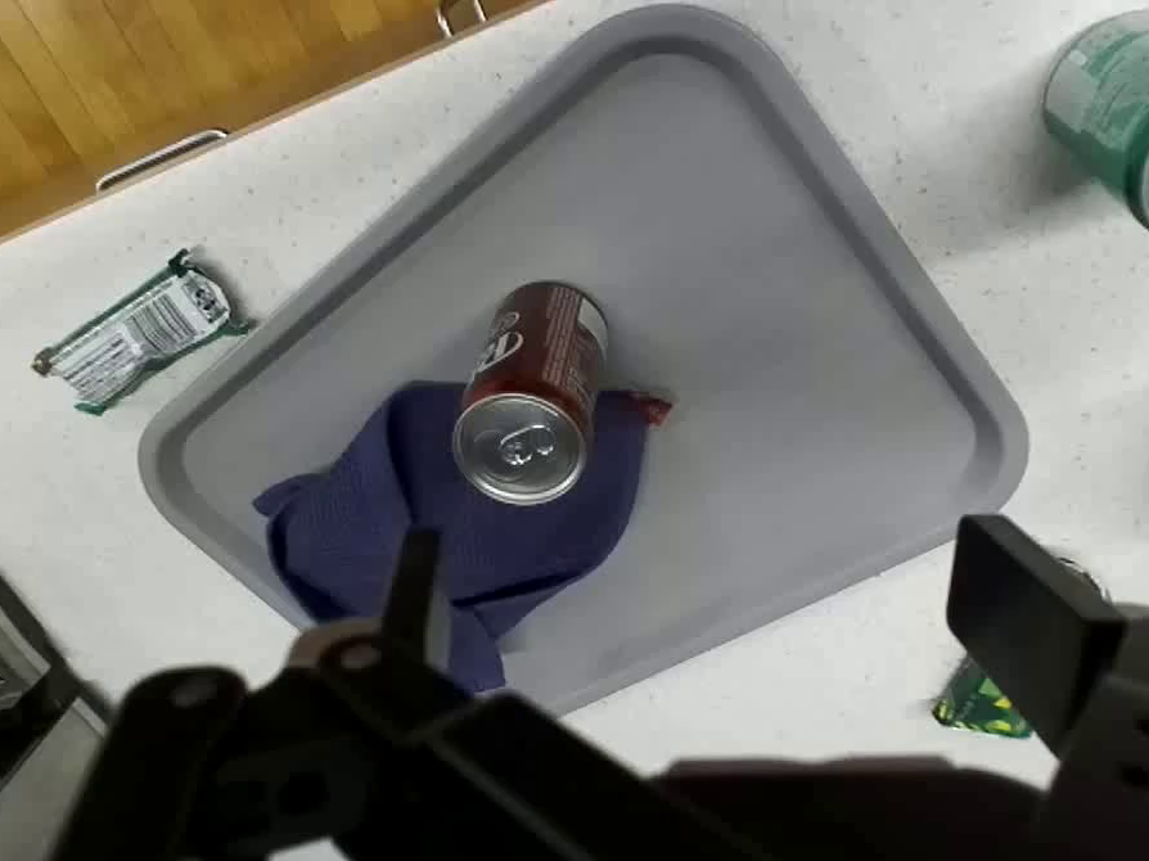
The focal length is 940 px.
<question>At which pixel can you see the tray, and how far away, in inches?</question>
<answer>(785, 359), 17.7 inches</answer>
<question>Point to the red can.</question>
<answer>(536, 384)</answer>
